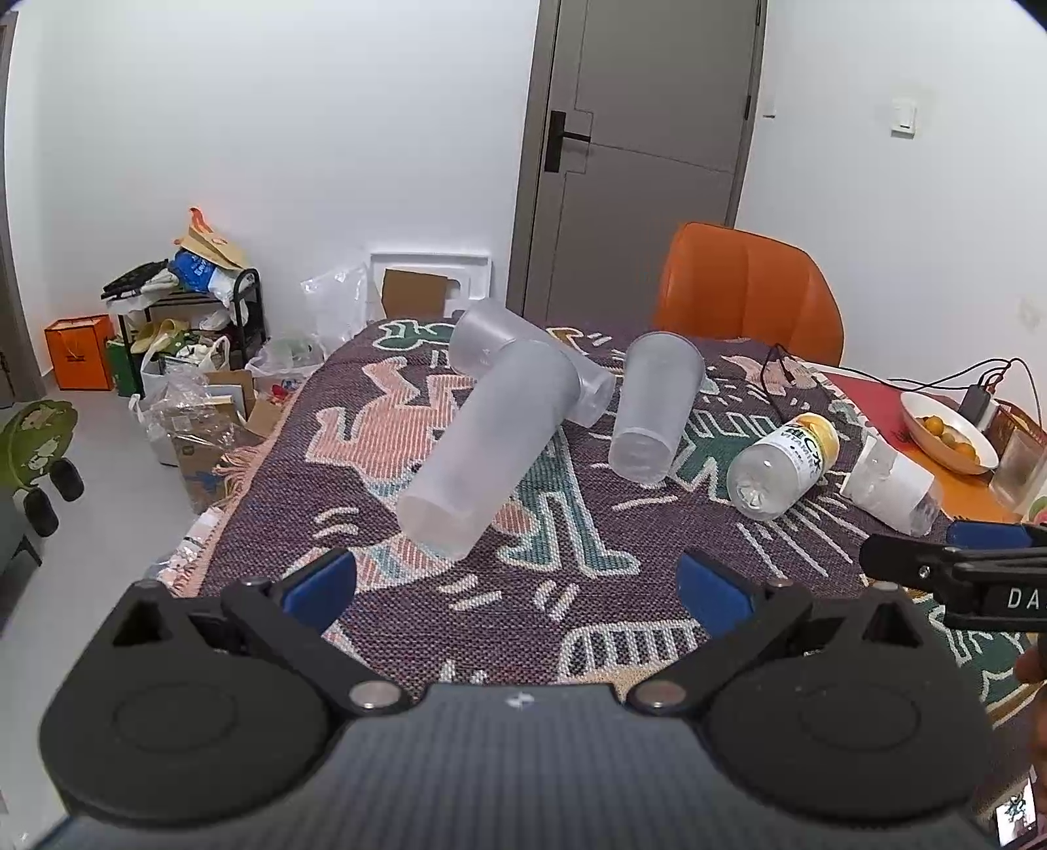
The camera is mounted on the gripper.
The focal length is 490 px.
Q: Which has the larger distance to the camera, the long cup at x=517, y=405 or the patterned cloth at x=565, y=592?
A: the long cup
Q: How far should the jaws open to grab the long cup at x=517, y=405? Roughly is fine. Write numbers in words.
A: sixty-one millimetres
